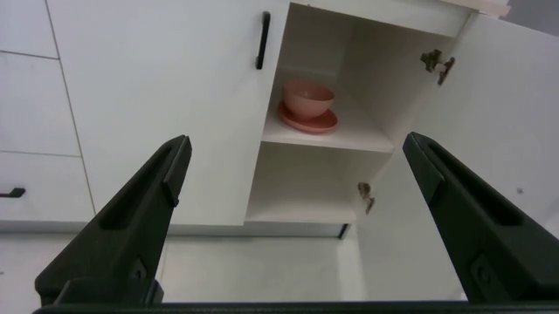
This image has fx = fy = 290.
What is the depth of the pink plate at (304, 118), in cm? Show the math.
True size: about 15.2 cm
Endpoints: (278, 114), (336, 124)
Size in pixels = sqrt((336 - 278)^2 + (124 - 114)^2) = 59 px
Distance = focal length * true size / size in pixels = 290 * 15.2 / 59 = 74.7 cm
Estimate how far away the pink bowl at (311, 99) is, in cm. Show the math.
True size: about 13.1 cm
Endpoints: (284, 99), (333, 99)
Size in pixels = 333 - 284 = 49 px
Distance = focal length * true size / size in pixels = 290 * 13.1 / 49 = 77.5 cm
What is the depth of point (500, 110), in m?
0.516
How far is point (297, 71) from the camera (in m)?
1.051
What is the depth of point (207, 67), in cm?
53.7
